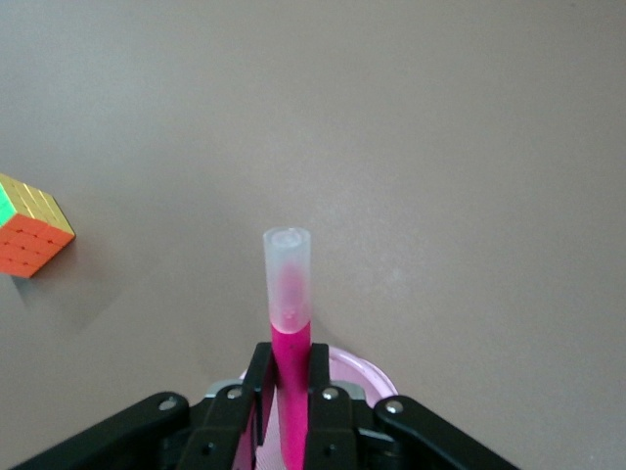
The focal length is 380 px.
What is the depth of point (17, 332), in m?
0.335
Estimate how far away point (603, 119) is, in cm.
27.6
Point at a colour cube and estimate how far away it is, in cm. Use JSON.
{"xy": [35, 230], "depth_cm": 32.1}
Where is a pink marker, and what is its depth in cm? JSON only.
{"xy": [288, 245], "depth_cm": 13.5}
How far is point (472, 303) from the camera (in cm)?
25.9
